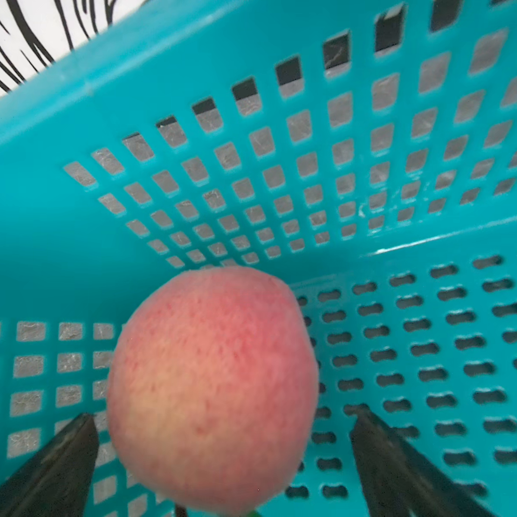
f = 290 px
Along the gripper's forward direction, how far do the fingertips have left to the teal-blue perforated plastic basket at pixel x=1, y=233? About 2.0 centimeters, forward only.
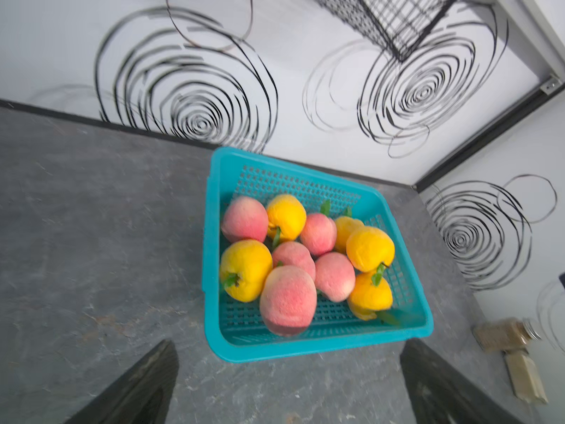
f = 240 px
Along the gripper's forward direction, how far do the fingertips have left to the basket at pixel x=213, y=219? About 18.5 centimeters, forward only.
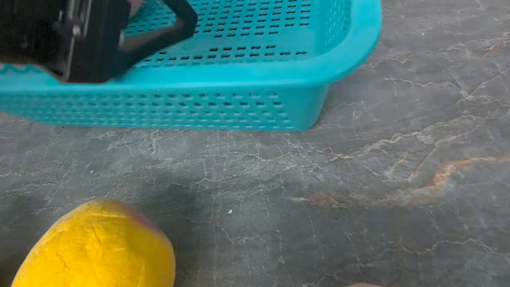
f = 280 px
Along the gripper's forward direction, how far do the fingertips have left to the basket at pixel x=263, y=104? About 10.4 centimeters, forward only.
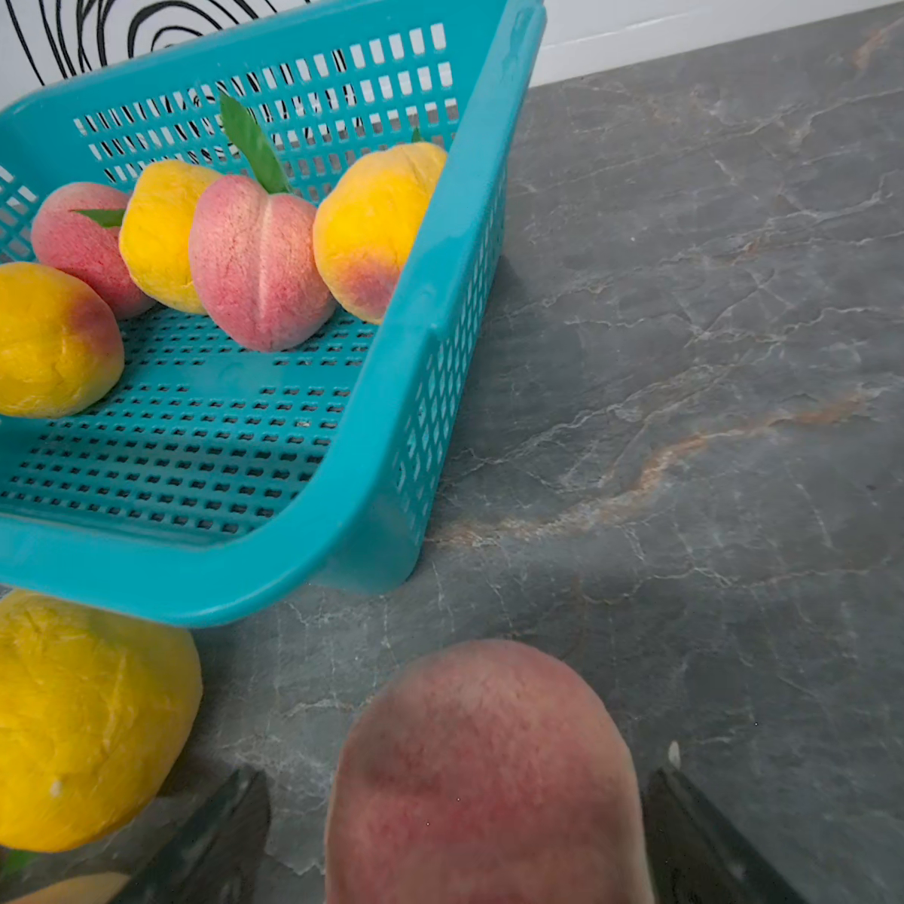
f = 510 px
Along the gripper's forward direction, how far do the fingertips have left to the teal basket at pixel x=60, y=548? About 2.1 centimeters, forward only.
